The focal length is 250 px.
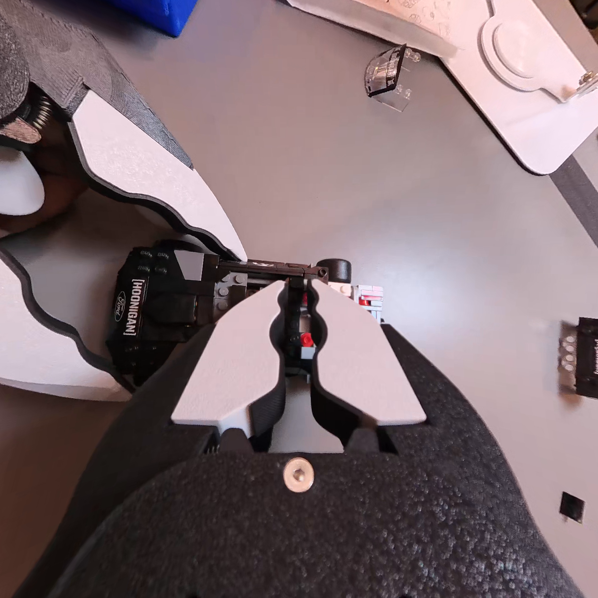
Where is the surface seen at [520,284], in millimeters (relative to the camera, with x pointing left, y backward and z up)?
(-193, -219, 12)

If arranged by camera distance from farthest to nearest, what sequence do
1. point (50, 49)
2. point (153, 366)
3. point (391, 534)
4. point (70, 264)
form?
point (70, 264), point (153, 366), point (50, 49), point (391, 534)

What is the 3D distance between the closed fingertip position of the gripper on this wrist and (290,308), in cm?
1.4

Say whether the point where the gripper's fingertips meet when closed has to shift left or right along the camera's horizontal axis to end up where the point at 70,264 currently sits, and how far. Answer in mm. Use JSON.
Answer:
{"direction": "left", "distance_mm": 134}

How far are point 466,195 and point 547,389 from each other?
177 millimetres

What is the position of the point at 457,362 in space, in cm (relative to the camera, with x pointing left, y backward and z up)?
(-12.3, -19.3, -4.9)

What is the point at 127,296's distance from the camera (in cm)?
12.5

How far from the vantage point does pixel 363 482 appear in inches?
1.91

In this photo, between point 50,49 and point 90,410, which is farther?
point 90,410

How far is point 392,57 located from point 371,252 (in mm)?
168

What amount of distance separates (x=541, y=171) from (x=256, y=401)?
33.4 cm

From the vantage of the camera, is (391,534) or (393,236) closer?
(391,534)

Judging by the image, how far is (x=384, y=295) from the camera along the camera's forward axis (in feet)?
0.621

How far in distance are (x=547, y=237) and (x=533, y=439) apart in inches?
7.02

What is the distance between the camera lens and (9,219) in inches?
4.75

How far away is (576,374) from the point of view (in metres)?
0.205

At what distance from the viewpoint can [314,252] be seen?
7.17 inches

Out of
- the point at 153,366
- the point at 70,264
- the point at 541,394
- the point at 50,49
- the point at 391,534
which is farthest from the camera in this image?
the point at 541,394

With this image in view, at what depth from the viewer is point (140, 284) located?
0.127 meters

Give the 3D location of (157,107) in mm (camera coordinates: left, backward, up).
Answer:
(97, -173, 132)

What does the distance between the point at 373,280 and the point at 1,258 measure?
0.187m

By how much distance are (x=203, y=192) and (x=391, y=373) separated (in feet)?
0.376

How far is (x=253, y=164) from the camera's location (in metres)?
0.182

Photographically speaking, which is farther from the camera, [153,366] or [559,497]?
[559,497]

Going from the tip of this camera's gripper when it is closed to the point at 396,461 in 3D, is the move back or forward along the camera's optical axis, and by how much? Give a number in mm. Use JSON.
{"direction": "back", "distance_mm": 92}

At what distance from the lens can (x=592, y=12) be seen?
156.4cm

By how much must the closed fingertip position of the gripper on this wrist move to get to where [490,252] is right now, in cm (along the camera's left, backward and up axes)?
(-16.6, -7.3, 3.2)
